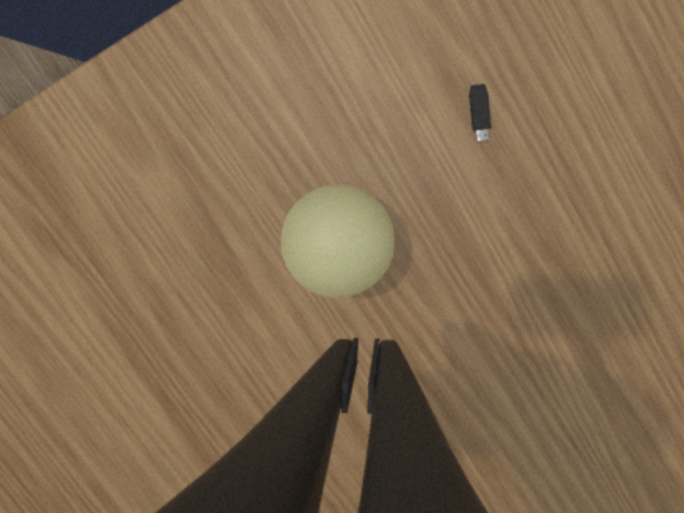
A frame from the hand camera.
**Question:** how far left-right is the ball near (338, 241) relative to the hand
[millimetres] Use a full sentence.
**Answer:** With respect to the gripper tips, the lateral displacement of the ball near (338, 241) is 22 millimetres left.

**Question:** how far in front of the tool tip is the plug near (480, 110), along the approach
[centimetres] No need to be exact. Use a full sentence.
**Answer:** Counting only the direction the gripper points, the plug near (480, 110) is ahead of the jaw tips by 16 centimetres.

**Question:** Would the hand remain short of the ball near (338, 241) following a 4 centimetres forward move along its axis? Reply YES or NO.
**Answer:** YES

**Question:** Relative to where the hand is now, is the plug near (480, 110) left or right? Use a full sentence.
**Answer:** The lateral correction needed for the plug near (480, 110) is to the right.

